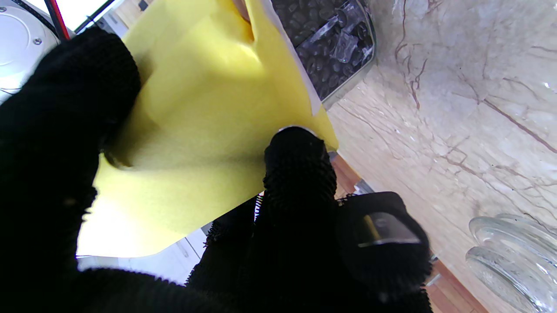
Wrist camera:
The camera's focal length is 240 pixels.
**For my depth test, please say which of pixel [514, 247] and pixel [128, 179] is the farther object.**
pixel [514, 247]

**Between pixel [406, 186] and pixel [514, 247], how far is it?**
roughly 166 millimeters

**Check whether the distance from the camera to pixel [478, 143] is below 98 millimeters.**
no

